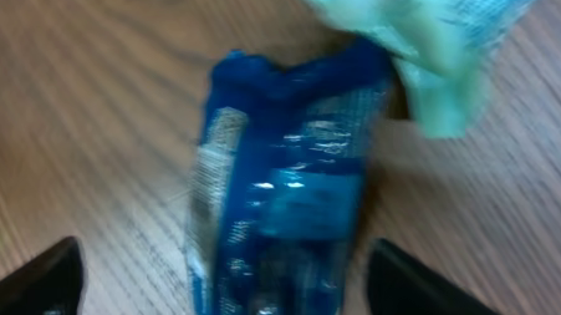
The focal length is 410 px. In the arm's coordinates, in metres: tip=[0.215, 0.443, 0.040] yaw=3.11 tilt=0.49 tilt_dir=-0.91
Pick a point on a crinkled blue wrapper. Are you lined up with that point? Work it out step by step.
Crinkled blue wrapper: at (278, 179)
Going straight down, the gripper lands at: (236, 242)
Offset right in the image ≈ 0.010 m
Offset up in the image ≈ 0.017 m
Image right, in the arm's axes = (cos(yaw), sin(yaw)) = (cos(3.11), sin(3.11)) = (-1.000, 0.032)
Image up, in the arm's axes = (-sin(yaw), cos(yaw)) = (-0.032, -1.000)
Move = offset right × image right + offset up × image up = 0.010 × (-1.000, 0.032) + 0.017 × (-0.032, -1.000) = (-0.011, -0.017) m
Target = tip + move = (0.215, 0.443) + (-0.011, -0.017) = (0.204, 0.426) m
Length of the move = √((-0.011)² + (-0.017)²) = 0.02025 m
Lined up (within 0.02 m)? 0.02025 ≥ 0.02, so no
